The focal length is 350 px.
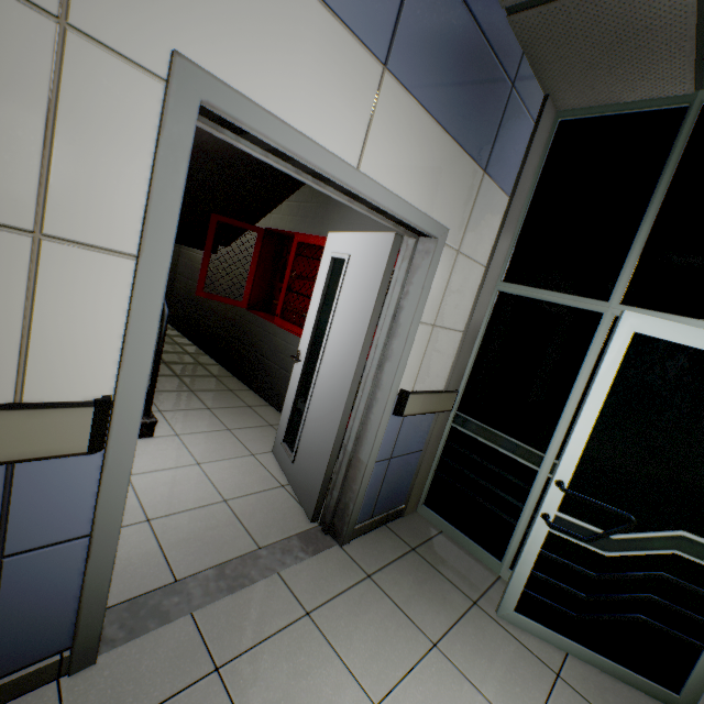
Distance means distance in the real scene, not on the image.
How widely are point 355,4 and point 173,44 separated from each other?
74 centimetres

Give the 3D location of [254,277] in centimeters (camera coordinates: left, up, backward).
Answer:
(121, 92, -437)

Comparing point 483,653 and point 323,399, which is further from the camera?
point 323,399

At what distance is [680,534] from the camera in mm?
1847

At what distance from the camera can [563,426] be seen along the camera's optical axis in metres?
2.36

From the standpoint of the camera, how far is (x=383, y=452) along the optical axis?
2.45 metres

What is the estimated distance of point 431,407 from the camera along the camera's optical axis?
2.62 m

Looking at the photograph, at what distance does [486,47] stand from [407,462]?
8.64 feet

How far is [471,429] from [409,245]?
1.56 meters

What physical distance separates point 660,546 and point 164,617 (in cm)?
254

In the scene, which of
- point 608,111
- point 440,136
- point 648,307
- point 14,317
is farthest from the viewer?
point 608,111

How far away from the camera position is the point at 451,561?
2.58 metres

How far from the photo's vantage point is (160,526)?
84.7 inches

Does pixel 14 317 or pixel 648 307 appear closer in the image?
pixel 14 317

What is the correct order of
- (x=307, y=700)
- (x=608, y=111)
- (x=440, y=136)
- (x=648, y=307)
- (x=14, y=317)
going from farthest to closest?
(x=608, y=111) > (x=648, y=307) > (x=440, y=136) > (x=307, y=700) > (x=14, y=317)

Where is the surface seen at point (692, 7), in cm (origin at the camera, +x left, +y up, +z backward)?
(-151, 153, -156)

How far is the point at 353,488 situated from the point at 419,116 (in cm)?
218

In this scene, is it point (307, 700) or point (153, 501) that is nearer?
point (307, 700)

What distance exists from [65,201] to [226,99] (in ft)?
1.81

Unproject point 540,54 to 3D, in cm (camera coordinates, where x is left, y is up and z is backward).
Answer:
(-110, 174, -206)

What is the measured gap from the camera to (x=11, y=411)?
96cm

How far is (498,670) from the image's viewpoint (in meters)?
1.86

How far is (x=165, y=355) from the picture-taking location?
517 cm
